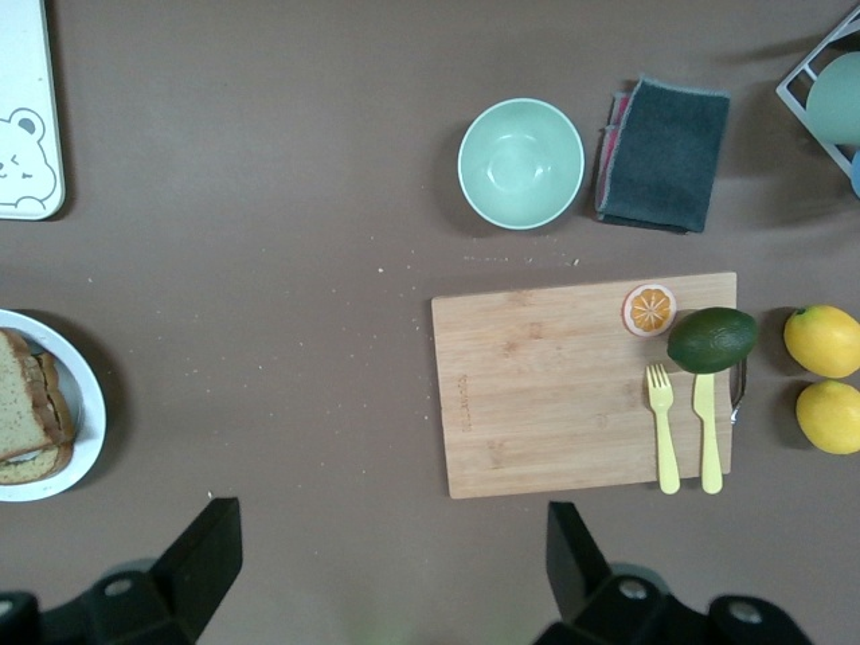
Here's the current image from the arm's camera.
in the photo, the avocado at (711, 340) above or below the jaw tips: above
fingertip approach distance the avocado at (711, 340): 34.2 cm
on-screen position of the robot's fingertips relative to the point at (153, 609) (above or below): above
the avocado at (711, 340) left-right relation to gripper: right
